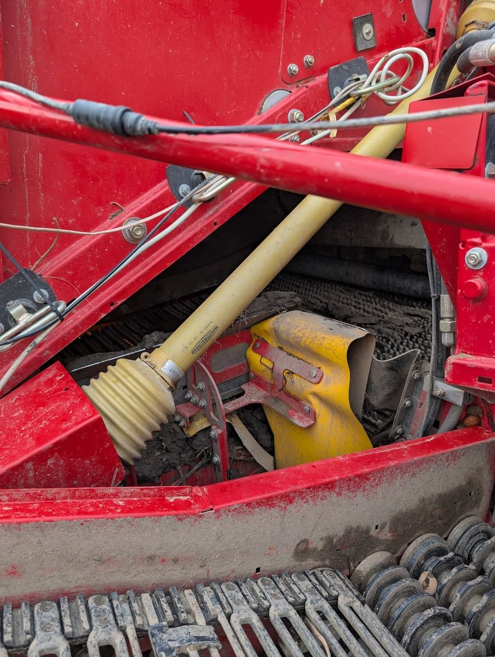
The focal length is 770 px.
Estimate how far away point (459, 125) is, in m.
1.497
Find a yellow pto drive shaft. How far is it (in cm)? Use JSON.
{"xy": [167, 364], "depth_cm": 170.4}
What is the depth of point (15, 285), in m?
1.603
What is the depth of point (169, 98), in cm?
173.0
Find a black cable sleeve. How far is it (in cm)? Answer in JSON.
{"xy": [111, 119], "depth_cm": 109.1}
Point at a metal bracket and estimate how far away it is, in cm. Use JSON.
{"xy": [212, 410], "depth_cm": 189.8}
